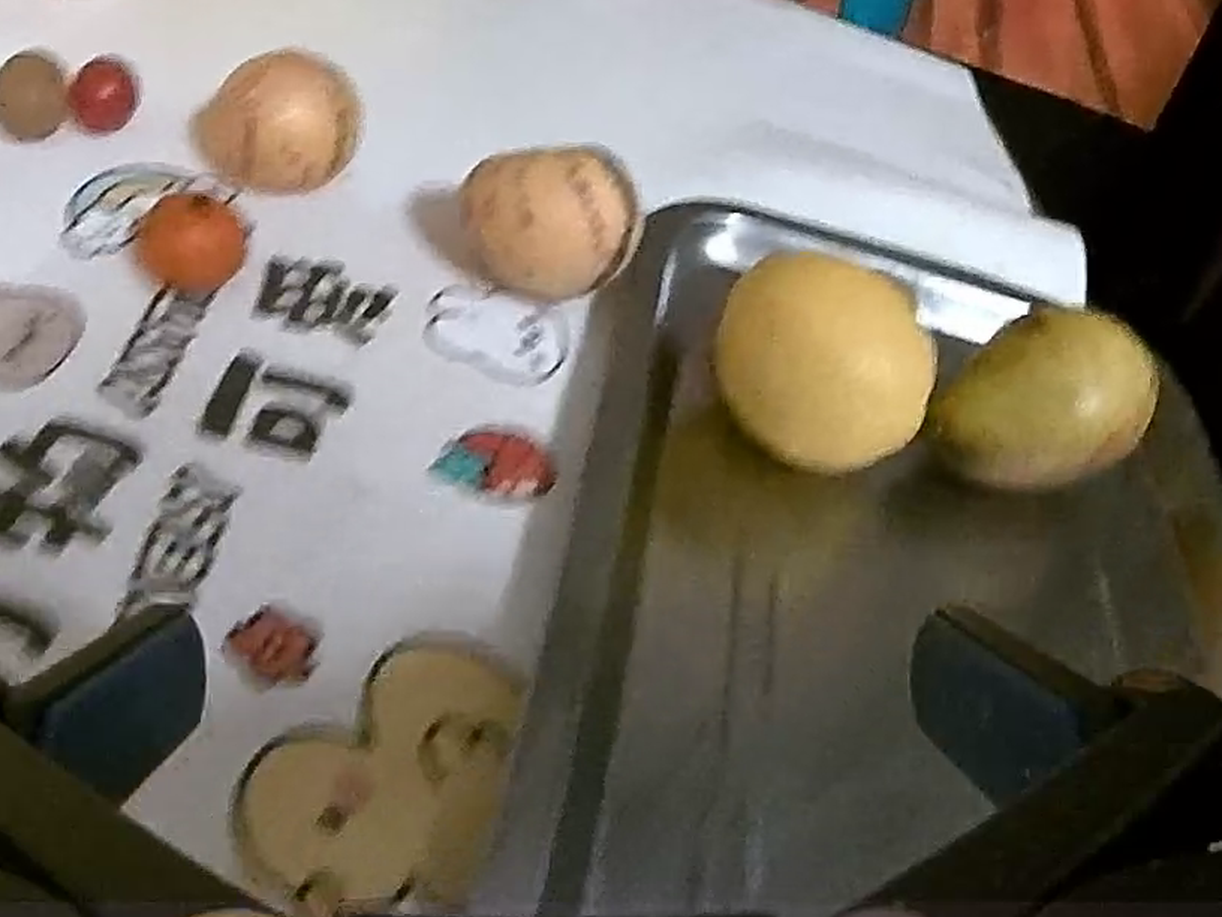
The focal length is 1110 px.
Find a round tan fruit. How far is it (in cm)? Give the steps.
Position in the image: (827, 366)
Opposite edges: (717, 334), (928, 394)
Size in the image = √((928 - 717)² + (394 - 334)²) = 219 px
True size ≈ 5.8 cm
Depth = focal length × true size / size in the image = 1110 × 5.8 / 219 = 29.4 cm
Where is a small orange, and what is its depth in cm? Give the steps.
Position in the image: (193, 237)
Opposite edges: (171, 285), (215, 196)
Size in the image = √((215 - 171)² + (285 - 196)²) = 99 px
True size ≈ 2.6 cm
Depth = focal length × true size / size in the image = 1110 × 2.6 / 99 = 29.2 cm
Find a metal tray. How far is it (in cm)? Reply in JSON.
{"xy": [718, 751], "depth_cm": 22.0}
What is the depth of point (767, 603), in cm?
25.7
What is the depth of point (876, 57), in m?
0.595
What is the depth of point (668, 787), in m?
0.210
